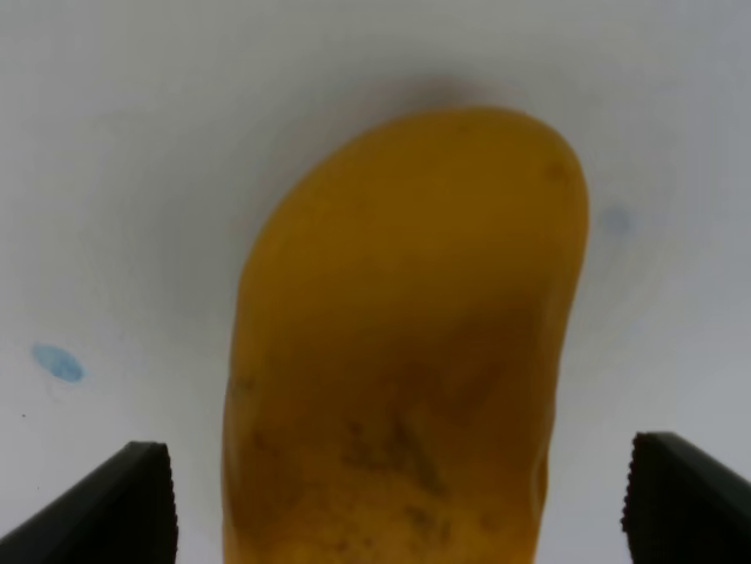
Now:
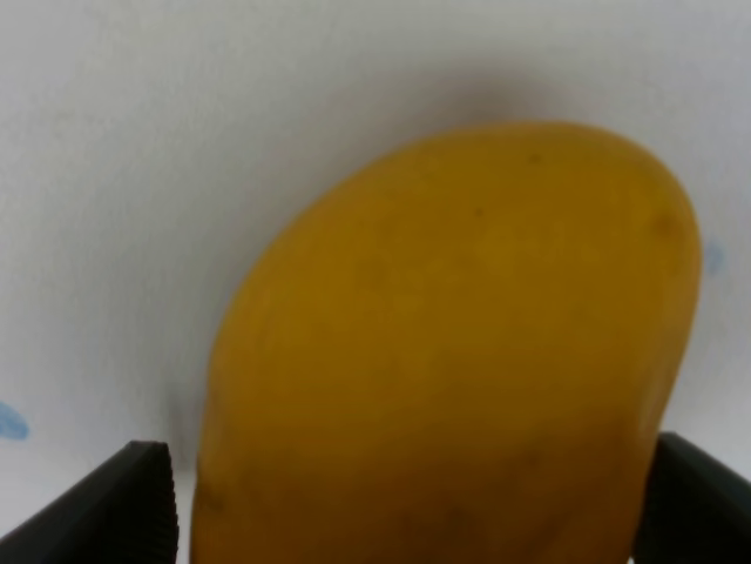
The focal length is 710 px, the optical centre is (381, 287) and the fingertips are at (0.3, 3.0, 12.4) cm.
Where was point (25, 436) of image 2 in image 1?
[80, 379]
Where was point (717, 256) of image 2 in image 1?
[620, 218]
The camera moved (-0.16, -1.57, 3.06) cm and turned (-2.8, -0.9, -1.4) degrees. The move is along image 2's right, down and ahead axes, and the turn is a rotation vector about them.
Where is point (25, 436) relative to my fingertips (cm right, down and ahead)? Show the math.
Match in image 1: (80, 379)
Lens distortion: small
With the camera's turn undone = (80, 379) rotated by (2.8, 0.9, 1.4) degrees = (93, 336)
Disparity in y = 336 - 436 = -100 px
Pixels from centre = 336 - 287 = 49 px
Depth = (focal length * move down - pixels from centre * move ahead) / disparity = (710 * (-1.57) - 49 * 3.06) / (-100) = (-1114.7 - 149.94) / (-100) = -1264.64 / (-100) = 12.6 cm
Right of the camera = (x - centre x) * depth / focal length = (25 - 381) * 12.6 / 710 = -6.3 cm
Down from the camera = (y - centre y) * depth / focal length = (436 - 287) * 12.6 / 710 = 2.6 cm
From the fingertips = (right, down, depth) - fingertips = (-6.3, 2.6, 12.6) - (0.3, 3.0, 12.4) = (-6.6, -0.4, 0.2) cm
Would closing now pinch that exact spot? no
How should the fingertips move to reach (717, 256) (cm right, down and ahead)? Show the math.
Match in image 1: (620, 218)
Lens distortion: small
With the camera's turn undone = (620, 218) rotated by (2.8, 0.9, 1.4) degrees = (636, 188)
Disparity in x = 636 - 717 = -81 px
Pixels from centre = 636 - 381 = 255 px
Depth = (focal length * move right - pixels from centre * move ahead) / disparity = (710 * (-0.16) - 255 * 3.06) / (-81) = (-113.6 - 780.3) / (-81) = -893.9 / (-81) = 11.0 cm
Right of the camera = (x - centre x) * depth / focal length = (717 - 381) * 11.0 / 710 = 5.2 cm
Down from the camera = (y - centre y) * depth / focal length = (256 - 287) * 11.0 / 710 = -0.5 cm
From the fingertips = (right, down, depth) - fingertips = (5.2, -0.5, 11.0) - (0.3, 3.0, 12.4) = (4.9, -3.5, -1.4) cm
Would closing now pinch that exact spot? no
